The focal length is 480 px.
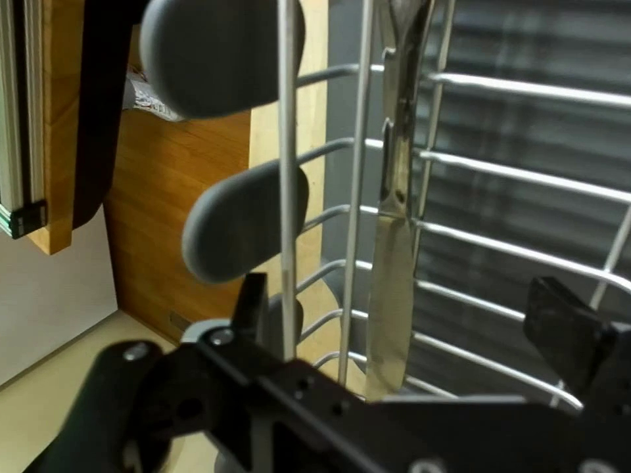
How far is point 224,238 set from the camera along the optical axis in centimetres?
16.0

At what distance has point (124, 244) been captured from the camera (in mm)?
2257

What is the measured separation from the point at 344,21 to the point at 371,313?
0.135m

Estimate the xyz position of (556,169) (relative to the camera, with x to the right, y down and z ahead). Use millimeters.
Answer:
(96, -27, 194)

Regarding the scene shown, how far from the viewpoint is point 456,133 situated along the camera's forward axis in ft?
0.686

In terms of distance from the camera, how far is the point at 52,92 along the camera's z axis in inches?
16.15

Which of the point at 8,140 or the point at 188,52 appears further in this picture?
the point at 8,140

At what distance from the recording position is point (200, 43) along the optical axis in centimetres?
12.6

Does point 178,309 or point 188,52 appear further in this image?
point 178,309

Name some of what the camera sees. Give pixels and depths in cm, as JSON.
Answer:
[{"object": "metal knife", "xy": [396, 217], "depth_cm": 20.2}]

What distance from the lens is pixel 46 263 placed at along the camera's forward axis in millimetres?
2008

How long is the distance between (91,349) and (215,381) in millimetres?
2514

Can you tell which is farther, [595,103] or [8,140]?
[8,140]

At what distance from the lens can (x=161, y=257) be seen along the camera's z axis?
2.132m

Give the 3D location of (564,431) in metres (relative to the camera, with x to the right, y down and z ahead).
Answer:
(0.043, 0.034, 0.085)

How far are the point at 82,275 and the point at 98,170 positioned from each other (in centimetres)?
189.8

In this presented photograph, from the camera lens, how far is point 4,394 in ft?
6.751

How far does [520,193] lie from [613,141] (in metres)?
0.038
